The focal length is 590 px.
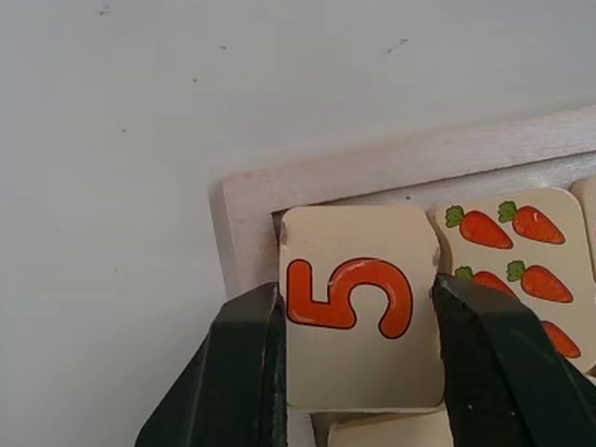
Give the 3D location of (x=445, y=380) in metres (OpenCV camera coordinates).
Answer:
(0.024, 0.026, 0.097)

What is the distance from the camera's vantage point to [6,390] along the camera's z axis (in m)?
0.109

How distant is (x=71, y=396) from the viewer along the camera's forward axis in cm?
11.0

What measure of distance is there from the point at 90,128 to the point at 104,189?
1.2 centimetres

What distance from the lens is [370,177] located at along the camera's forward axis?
11.1 cm

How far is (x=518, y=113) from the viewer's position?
0.114 meters

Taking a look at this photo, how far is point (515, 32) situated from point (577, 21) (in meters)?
0.013

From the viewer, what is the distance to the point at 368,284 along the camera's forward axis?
0.098m

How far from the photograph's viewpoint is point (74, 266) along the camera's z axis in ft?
0.362

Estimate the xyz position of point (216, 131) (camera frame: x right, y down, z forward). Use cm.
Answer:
(-1.5, -1.7, 11.2)

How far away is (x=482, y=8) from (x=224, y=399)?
0.295 ft

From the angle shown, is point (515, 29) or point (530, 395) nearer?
point (530, 395)

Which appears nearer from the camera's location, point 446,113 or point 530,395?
point 530,395

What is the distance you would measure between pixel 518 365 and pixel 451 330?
21 millimetres

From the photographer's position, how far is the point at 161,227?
0.111 metres

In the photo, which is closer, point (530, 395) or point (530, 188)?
point (530, 395)

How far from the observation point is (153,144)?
0.111 metres

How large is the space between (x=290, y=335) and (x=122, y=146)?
48 millimetres

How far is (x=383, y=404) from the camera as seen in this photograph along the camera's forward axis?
0.096 meters

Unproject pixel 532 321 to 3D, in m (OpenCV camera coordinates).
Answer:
(0.031, 0.013, 0.076)
